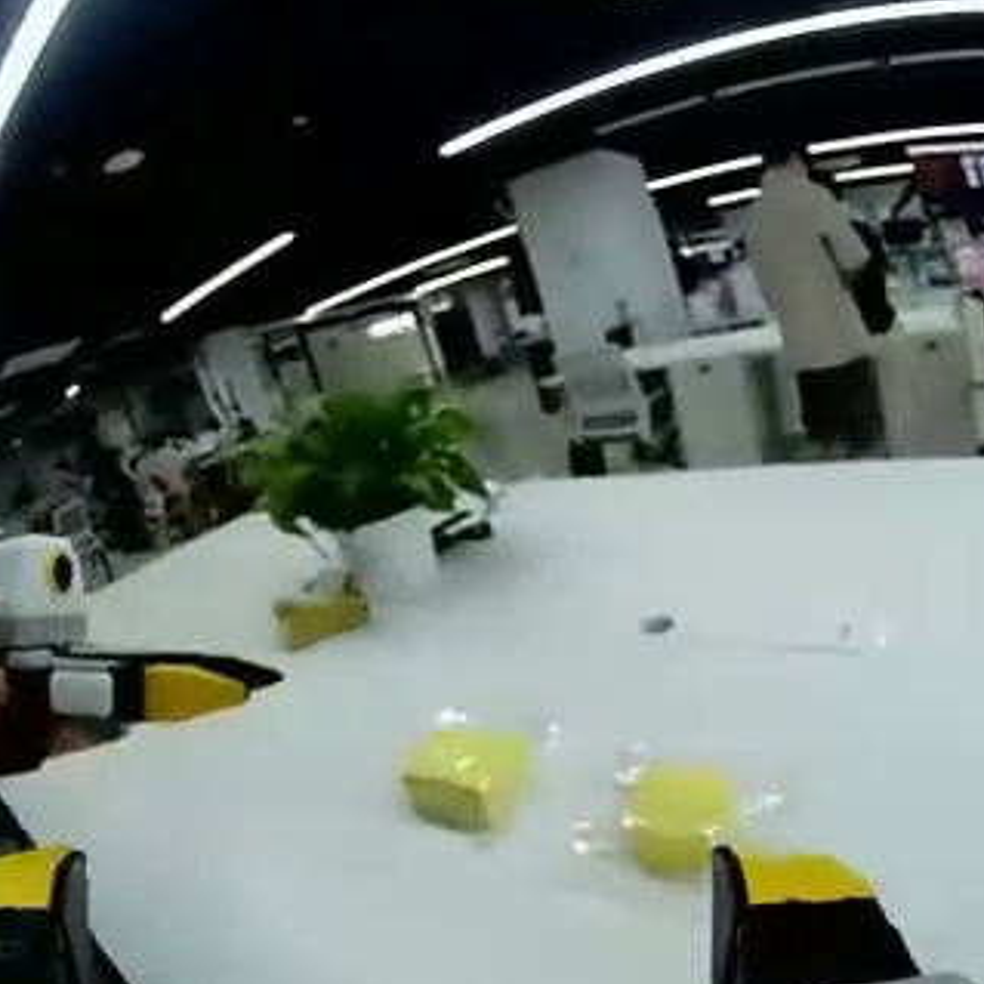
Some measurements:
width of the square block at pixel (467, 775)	10 cm.
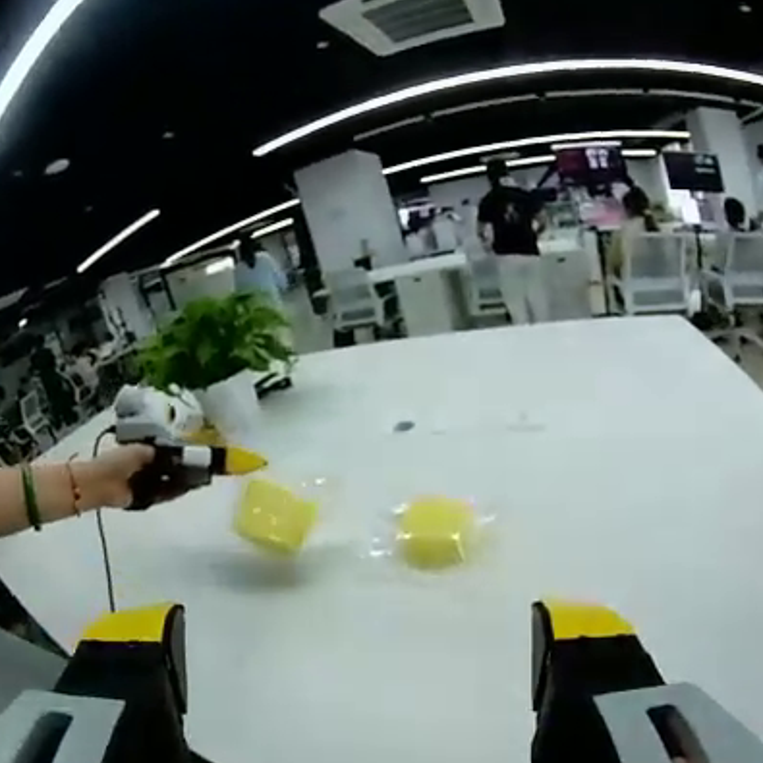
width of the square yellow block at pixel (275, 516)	9 cm.
